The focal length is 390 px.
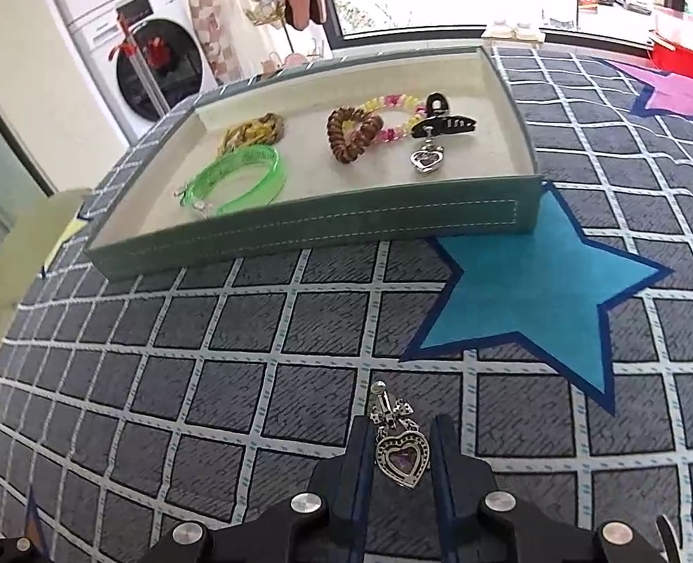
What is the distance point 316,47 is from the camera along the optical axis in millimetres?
1747

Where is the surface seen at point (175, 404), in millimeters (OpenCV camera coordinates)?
(-86, 57, 172)

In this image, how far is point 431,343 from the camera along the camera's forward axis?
0.511ft

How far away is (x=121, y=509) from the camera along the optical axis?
14.2 cm

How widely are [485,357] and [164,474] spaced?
0.499 feet

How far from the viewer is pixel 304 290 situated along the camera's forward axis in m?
0.193

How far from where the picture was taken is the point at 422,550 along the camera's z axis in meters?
0.105

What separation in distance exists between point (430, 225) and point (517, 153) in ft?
0.247

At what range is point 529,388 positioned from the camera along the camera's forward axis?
13.1 centimetres

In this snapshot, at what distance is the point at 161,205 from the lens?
0.299 m

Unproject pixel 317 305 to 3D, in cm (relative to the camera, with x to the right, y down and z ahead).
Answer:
(-1.4, 1.1, 18.5)

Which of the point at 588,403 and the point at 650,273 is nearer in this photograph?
the point at 588,403

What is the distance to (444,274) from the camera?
0.177 meters

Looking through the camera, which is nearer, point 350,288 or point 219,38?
point 350,288

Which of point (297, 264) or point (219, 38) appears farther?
point (219, 38)

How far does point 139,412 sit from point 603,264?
0.801ft

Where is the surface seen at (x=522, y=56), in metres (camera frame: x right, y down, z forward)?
(0.173, -0.247, 0.334)

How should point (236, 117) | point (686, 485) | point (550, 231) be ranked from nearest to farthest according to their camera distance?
point (686, 485), point (550, 231), point (236, 117)

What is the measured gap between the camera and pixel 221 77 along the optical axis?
1.701 meters

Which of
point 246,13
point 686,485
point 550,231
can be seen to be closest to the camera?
point 686,485

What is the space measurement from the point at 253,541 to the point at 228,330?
137 mm

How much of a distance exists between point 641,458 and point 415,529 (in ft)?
0.287

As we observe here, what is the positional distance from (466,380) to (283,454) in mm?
78
